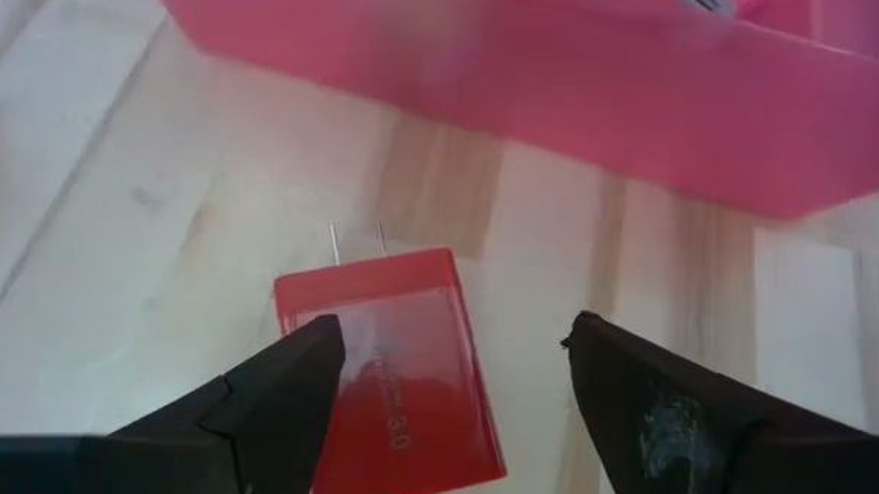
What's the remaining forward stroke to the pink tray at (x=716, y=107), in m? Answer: 0.019m
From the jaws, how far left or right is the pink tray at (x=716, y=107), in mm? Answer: Right by 60mm
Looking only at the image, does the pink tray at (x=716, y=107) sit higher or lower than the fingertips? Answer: Higher
